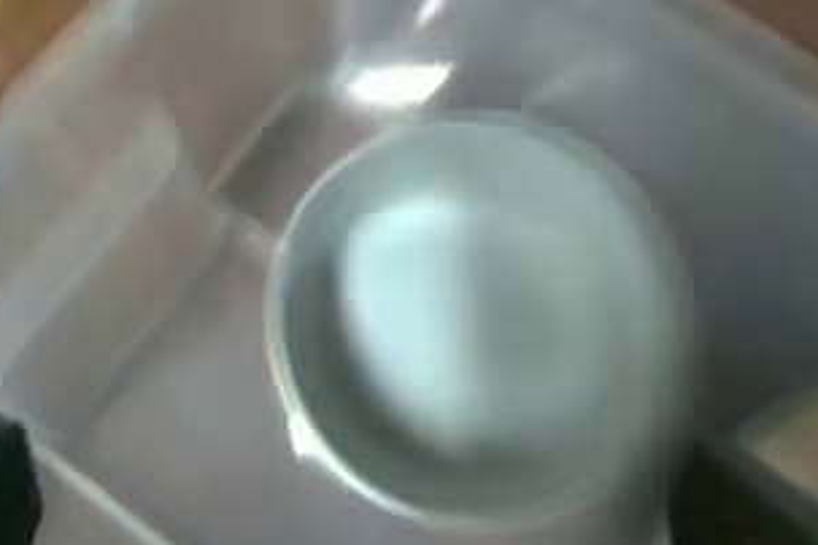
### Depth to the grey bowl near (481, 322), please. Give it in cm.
30.6

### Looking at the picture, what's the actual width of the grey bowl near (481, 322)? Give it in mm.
129

